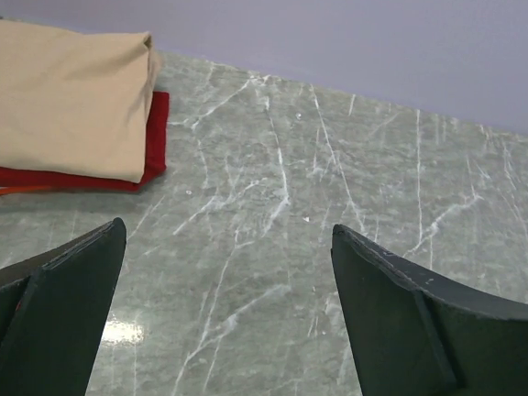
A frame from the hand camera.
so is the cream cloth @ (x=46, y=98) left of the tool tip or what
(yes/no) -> yes
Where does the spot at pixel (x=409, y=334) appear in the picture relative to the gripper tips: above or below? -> below
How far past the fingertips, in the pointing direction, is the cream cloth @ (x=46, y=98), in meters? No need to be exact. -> approximately 0.25 meters
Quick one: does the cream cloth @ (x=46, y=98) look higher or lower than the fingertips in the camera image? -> higher
